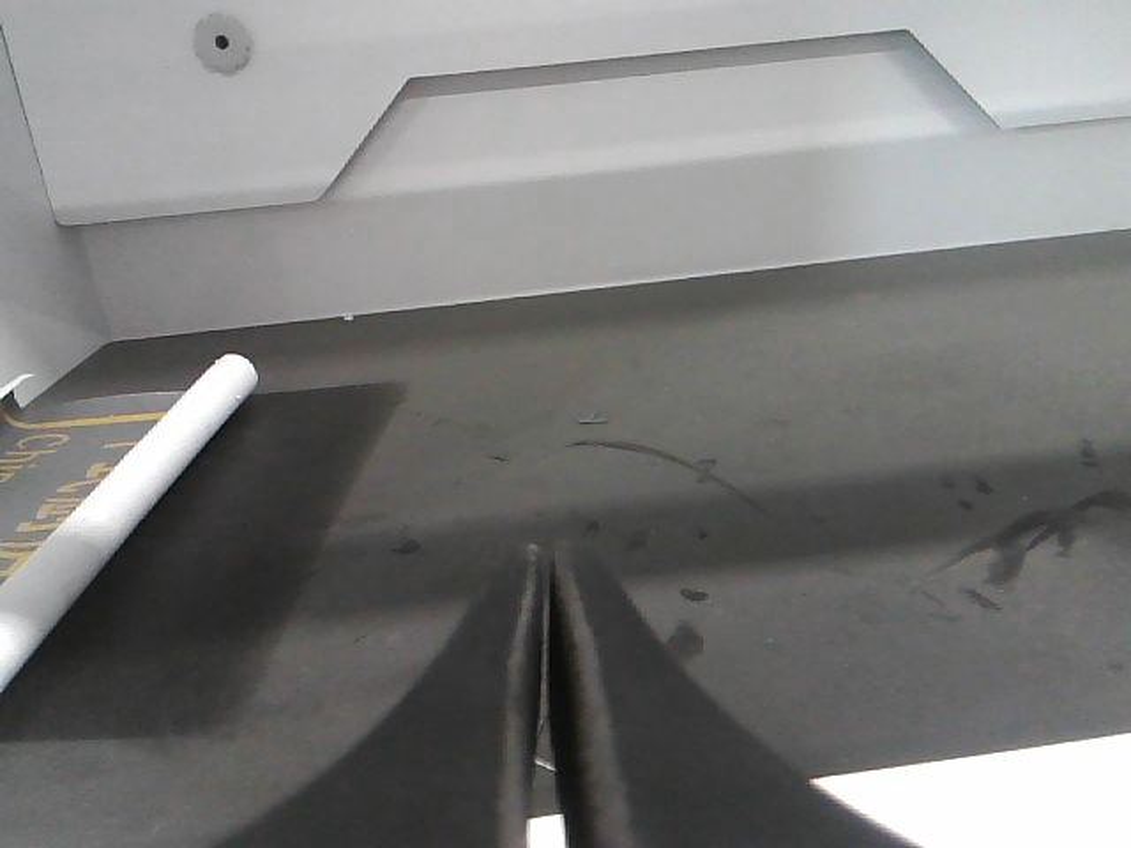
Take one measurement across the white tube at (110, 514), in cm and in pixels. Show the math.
Real span ≈ 3.0 cm
Opposite edges: (89, 496), (131, 531)
Span in pixels = sqrt((131 - 89)^2 + (531 - 496)^2) = 55 px
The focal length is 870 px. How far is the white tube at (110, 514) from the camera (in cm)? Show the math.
Distance from the camera = focal length * real span / span in pixels = 870 * 3.0 / 55 = 47.5 cm
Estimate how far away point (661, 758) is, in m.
0.069
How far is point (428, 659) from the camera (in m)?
0.394
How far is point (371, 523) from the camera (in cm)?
51.9
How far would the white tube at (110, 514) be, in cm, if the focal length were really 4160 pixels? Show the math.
Distance from the camera = focal length * real span / span in pixels = 4160 * 3.0 / 55 = 226.9 cm
